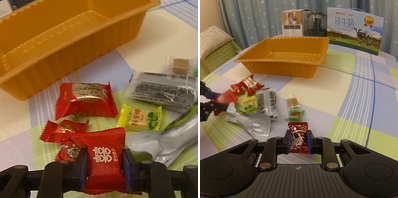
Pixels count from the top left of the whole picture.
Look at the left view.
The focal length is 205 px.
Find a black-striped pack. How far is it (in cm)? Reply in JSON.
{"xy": [164, 92], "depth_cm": 21.0}
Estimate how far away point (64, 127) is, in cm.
20.1
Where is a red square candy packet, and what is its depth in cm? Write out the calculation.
Pixel: (103, 163)
Opposite edges: (98, 131), (101, 193)
Size in pixels = sqrt((101 - 98)**2 + (193 - 131)**2) = 62 px
Physical size ~ 4.4 cm
Depth = focal length * physical size / size in pixels = 205 * 4.4 / 62 = 14.5 cm
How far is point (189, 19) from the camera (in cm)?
34.1
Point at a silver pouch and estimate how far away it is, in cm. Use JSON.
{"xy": [180, 138], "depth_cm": 17.1}
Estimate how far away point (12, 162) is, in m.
0.206
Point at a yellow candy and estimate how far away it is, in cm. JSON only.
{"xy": [139, 119], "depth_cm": 20.3}
